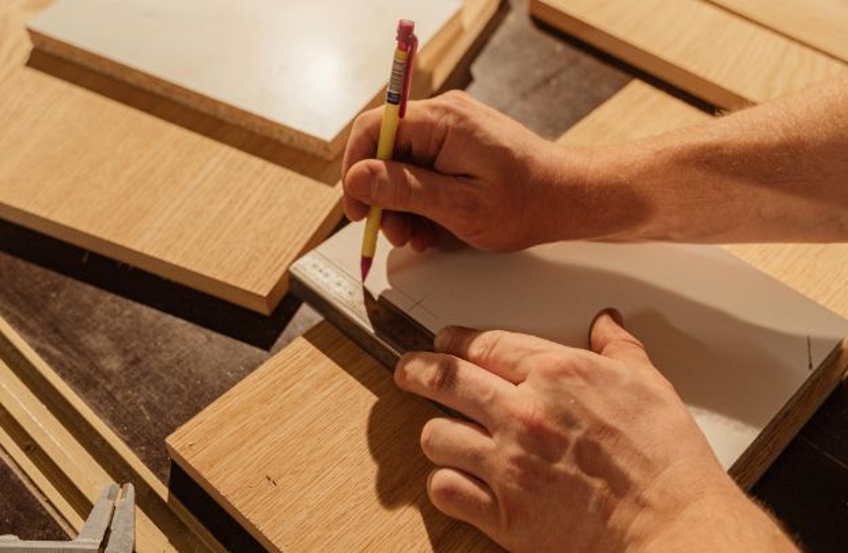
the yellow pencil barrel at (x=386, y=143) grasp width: 7 millimetres
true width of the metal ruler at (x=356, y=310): 26 millimetres
